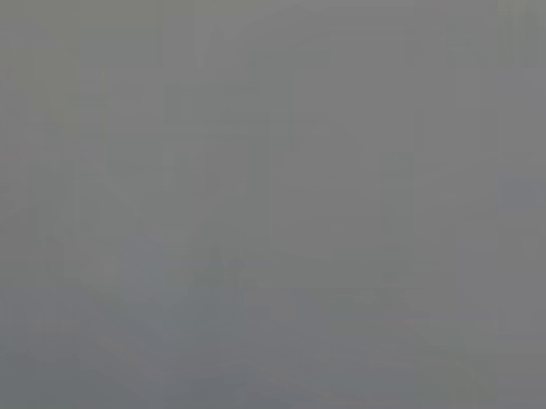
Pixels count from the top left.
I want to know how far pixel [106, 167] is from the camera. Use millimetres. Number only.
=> 443
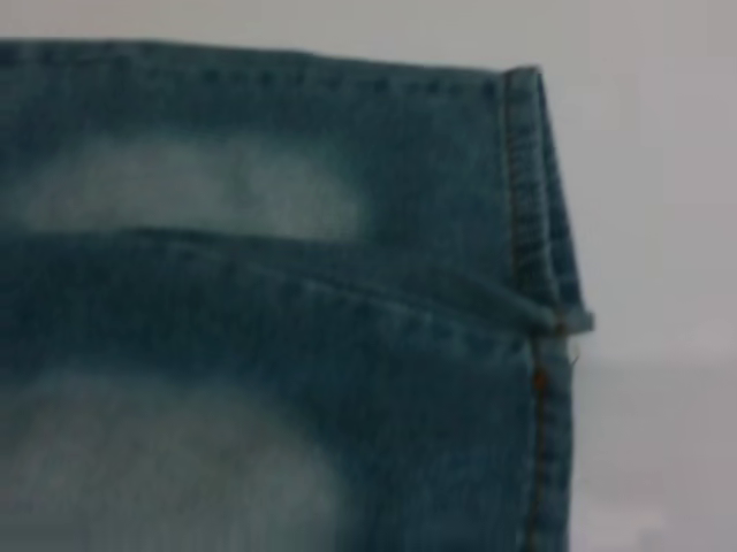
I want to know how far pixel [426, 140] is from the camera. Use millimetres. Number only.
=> 356
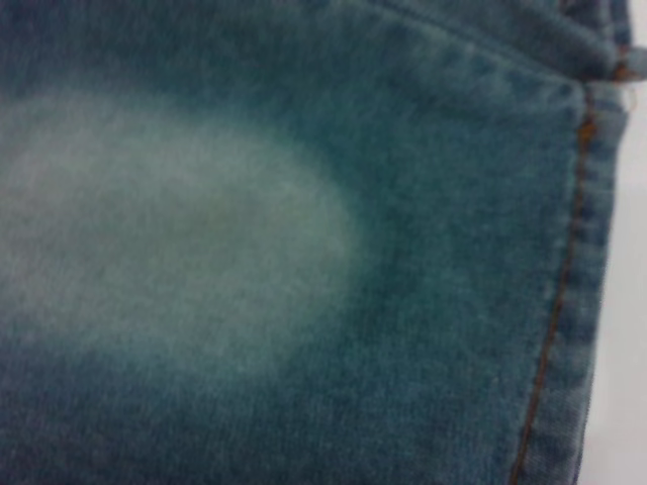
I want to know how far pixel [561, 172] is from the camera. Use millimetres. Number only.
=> 219
